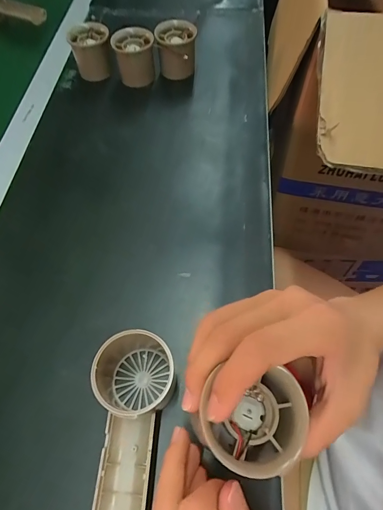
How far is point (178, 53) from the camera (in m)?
0.426
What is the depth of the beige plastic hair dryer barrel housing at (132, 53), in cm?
45.1
